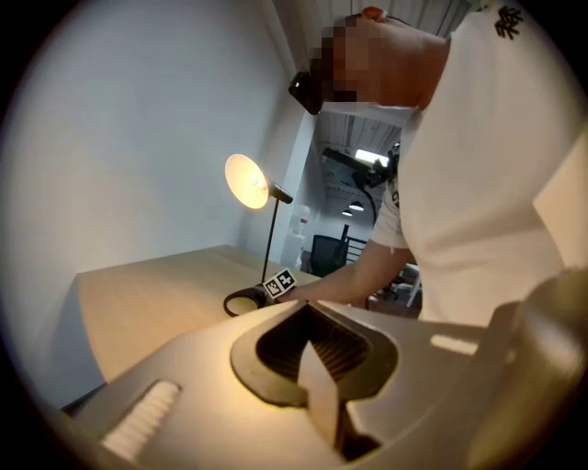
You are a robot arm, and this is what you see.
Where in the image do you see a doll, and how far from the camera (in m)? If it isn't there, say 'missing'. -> missing
